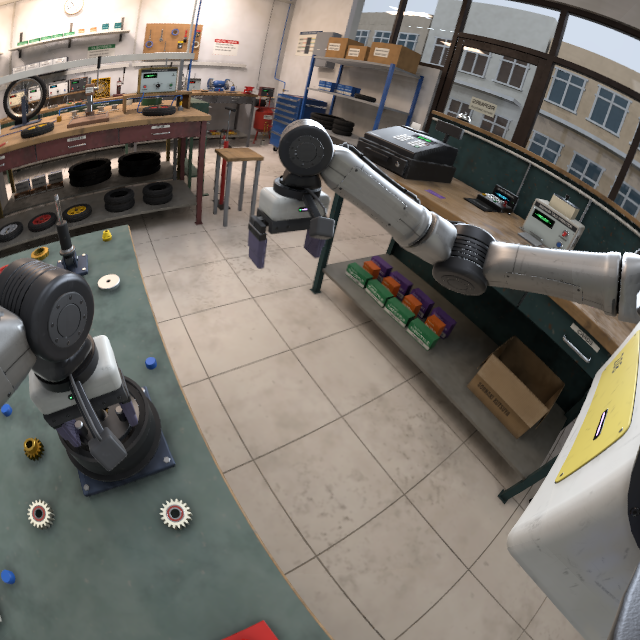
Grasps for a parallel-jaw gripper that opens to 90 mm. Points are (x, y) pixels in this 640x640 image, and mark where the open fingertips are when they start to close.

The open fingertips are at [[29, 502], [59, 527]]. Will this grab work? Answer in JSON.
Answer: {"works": true}

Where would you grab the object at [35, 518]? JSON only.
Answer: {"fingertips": [[36, 535], [50, 496]]}

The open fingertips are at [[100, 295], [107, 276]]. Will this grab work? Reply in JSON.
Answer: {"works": true}

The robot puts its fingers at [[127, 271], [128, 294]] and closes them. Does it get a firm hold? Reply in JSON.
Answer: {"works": false, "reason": "misses"}

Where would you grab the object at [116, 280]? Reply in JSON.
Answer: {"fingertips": [[94, 290], [124, 281]]}

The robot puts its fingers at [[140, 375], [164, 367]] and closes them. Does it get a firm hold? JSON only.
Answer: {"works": false, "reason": "slips"}

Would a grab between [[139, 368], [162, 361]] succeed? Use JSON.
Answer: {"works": true}

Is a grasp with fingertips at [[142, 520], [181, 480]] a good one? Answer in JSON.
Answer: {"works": false, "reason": "misses"}

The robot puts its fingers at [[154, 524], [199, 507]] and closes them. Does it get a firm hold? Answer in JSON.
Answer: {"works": true}

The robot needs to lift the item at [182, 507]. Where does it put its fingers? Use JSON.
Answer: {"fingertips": [[158, 529], [194, 501]]}

